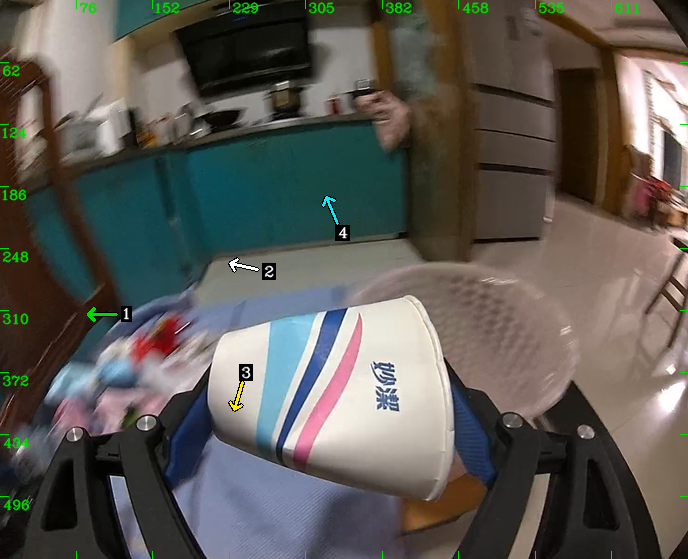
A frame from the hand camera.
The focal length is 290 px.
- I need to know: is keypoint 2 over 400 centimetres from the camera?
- No
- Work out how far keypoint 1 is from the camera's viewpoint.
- 31.5 centimetres
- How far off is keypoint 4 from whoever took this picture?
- 162.8 centimetres
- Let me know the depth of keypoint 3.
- 8.7 centimetres
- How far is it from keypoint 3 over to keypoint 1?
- 42.8 centimetres
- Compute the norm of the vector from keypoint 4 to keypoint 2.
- 70.9 centimetres
